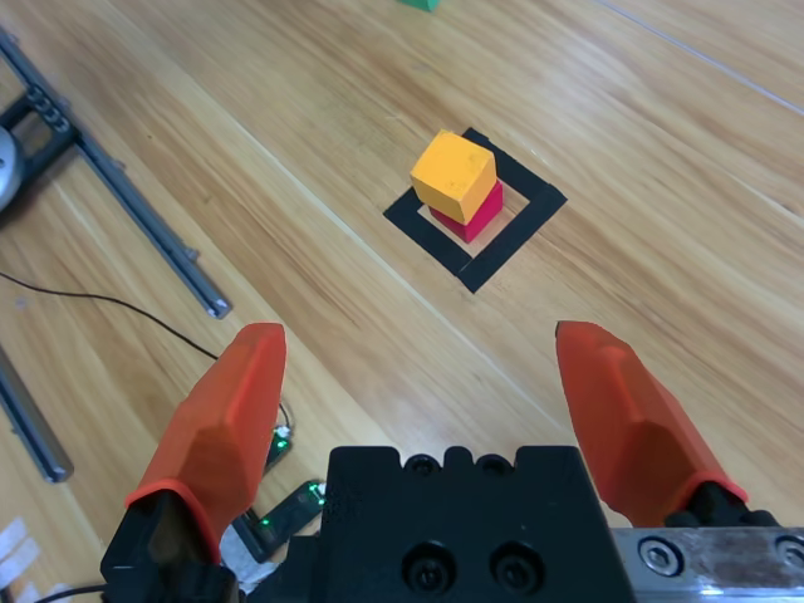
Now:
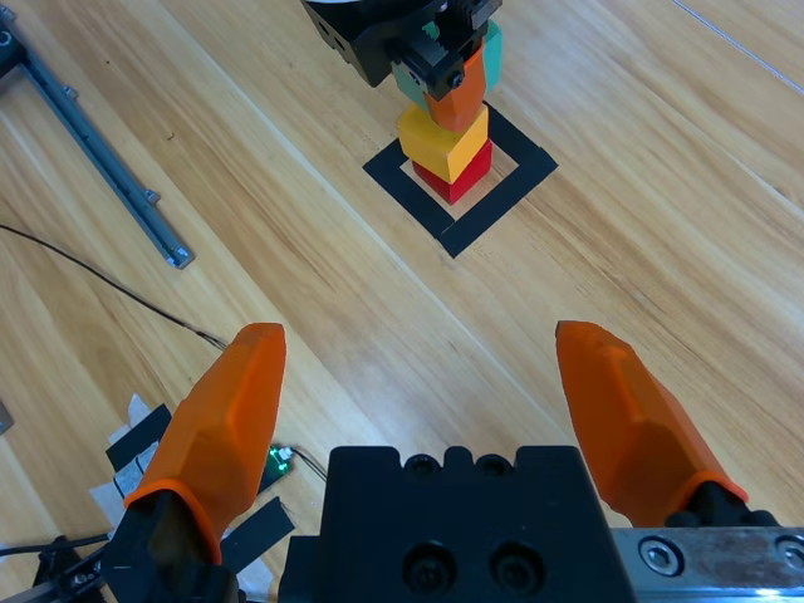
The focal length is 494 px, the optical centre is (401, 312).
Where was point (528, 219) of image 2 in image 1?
[542, 252]
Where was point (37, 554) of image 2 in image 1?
[98, 594]
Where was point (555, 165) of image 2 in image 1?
[565, 199]
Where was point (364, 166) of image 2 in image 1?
[385, 213]
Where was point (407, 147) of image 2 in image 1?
[421, 193]
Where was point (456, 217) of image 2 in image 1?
[474, 255]
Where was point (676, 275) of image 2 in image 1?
[691, 296]
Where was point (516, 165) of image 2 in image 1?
[528, 201]
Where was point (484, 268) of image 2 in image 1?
[503, 301]
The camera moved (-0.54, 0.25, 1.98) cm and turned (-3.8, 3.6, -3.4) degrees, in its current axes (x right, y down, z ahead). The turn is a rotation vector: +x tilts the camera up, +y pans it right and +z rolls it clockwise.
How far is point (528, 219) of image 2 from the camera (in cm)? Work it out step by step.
Same point in image 1: (542, 252)
Lens distortion: small
With the camera's turn undone = (542, 252) rotated by (3.8, -3.6, 3.4) degrees = (514, 227)
Parallax in x = 514 - 528 = -14 px
Pixels from centre = 514 - 401 = 113 px
Depth = (focal length * move right - pixels from centre * move ahead) / parallax = (494 * (-0.54) - 113 * 1.98) / (-14) = (-266.76 - 223.74) / (-14) = -490.5 / (-14) = 35.0 cm
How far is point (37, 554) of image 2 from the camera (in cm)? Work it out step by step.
Same point in image 1: (98, 594)
Lens distortion: small
With the camera's turn undone = (98, 594) rotated by (3.8, -3.6, 3.4) degrees = (49, 544)
Parallax in x = 49 - 37 = 12 px
Pixels from centre = 49 - 401 = -352 px
Depth = (focal length * move right - pixels from centre * move ahead) / parallax = (494 * (-0.54) - (-352) * 1.98) / 12 = (-266.76 - (-696.96)) / 12 = 430.2 / 12 = 35.9 cm
